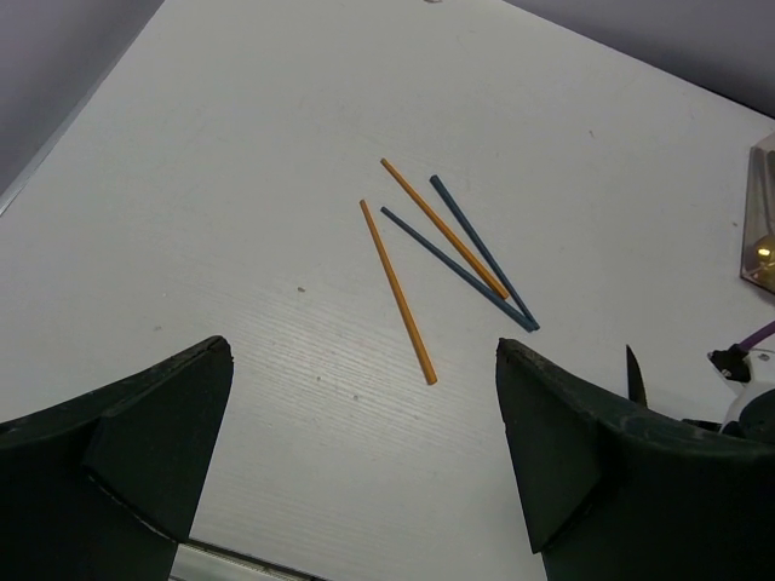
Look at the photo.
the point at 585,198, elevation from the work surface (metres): 0.00
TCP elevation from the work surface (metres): 0.25
